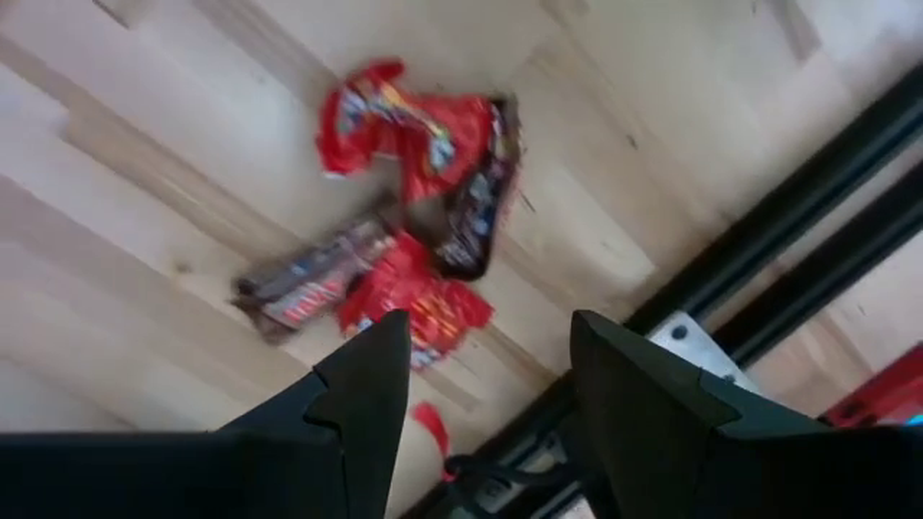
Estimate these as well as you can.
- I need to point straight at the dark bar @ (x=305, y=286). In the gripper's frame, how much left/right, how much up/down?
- Move 8 centimetres to the left and 4 centimetres down.
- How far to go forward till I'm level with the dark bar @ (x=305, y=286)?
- Around 11 centimetres forward.
